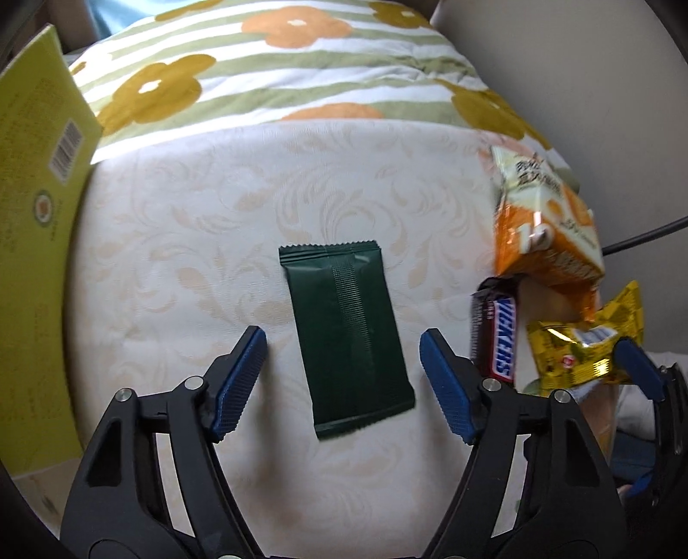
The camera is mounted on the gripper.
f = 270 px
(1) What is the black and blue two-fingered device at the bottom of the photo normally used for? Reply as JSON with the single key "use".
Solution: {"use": "grasping and picking up objects"}
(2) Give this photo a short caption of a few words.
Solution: Gripper over a dark green packet
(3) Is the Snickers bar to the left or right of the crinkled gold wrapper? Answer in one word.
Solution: Left
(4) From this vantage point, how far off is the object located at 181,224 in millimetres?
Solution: Roughly 136 mm from the viewpoint.
